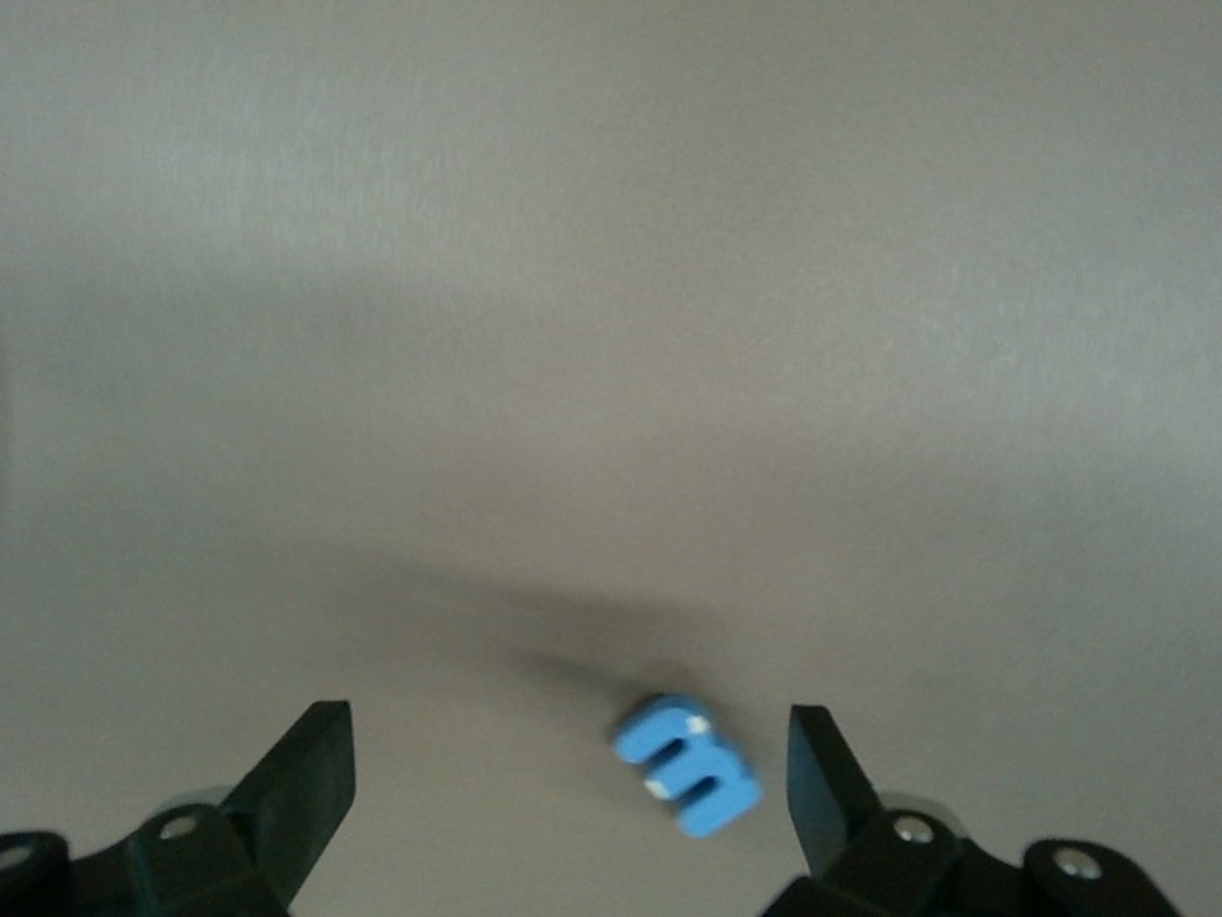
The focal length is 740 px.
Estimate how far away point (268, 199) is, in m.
0.187
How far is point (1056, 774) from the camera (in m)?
0.197
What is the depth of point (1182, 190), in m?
0.171
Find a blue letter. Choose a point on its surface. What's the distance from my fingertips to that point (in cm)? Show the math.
Where the fingertips would meet: at (570, 746), depth ≈ 16.4 cm
Blue letter: at (686, 767), depth ≈ 19.5 cm
Forward = object depth - fingertip depth = 19.5 - 16.4 = 3.1 cm
Right of the fingertips ≈ 2.9 cm
Down from the fingertips ≈ 1.7 cm
Total distance = √(forward² + right² + down²) = √(3.1² + 2.9² + 1.7²) = 4.6 cm
